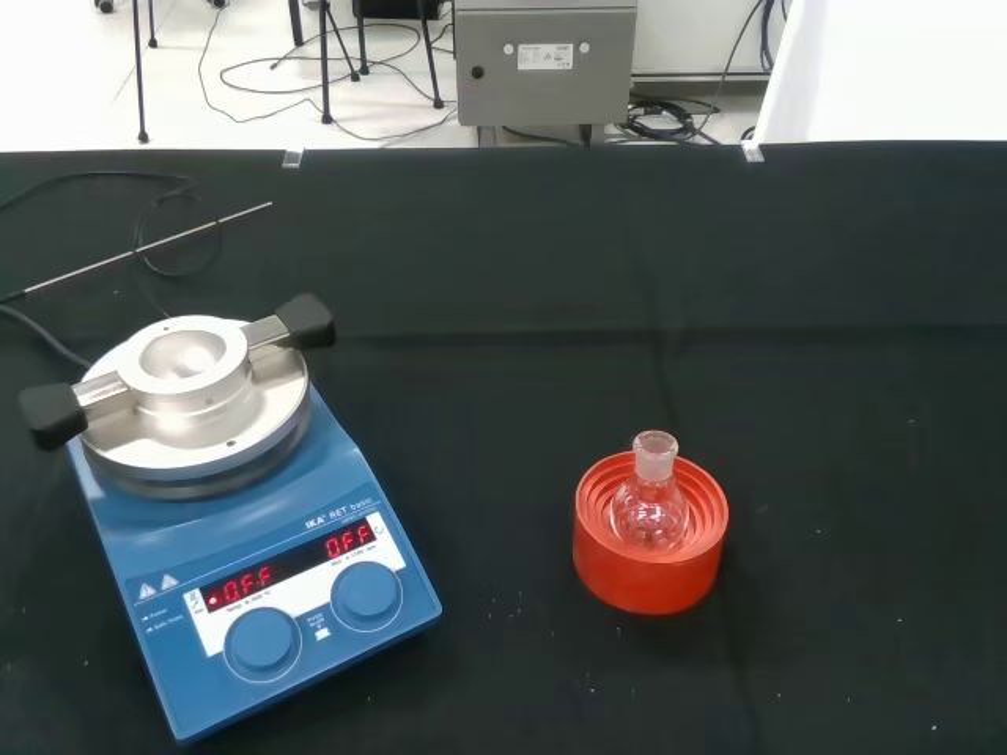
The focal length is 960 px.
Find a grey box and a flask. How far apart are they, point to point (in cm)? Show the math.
Grey box: pixel (546, 60), depth ≈ 232.8 cm
Flask: pixel (649, 497), depth ≈ 59.0 cm
Gap across the image ≈ 84.3 cm
Depth gap = 232.8 - 59.0 = 173.8 cm
Total distance = √(gap across the image² + depth gap²) = √(84.3² + 173.8²) = 193.2 cm
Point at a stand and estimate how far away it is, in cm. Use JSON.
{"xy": [645, 585], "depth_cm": 57.8}
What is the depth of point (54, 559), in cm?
62.2
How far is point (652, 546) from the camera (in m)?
0.59
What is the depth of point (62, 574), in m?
0.61
